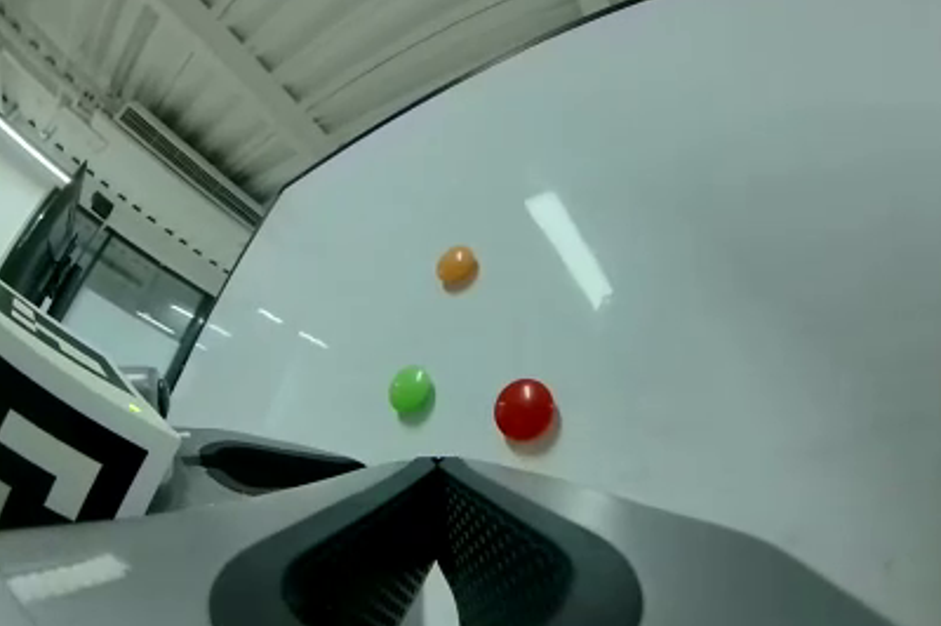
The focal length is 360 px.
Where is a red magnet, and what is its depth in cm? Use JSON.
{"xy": [525, 413], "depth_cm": 15.8}
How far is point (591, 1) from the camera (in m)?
1.008
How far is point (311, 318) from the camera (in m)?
0.351
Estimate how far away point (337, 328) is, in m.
0.312
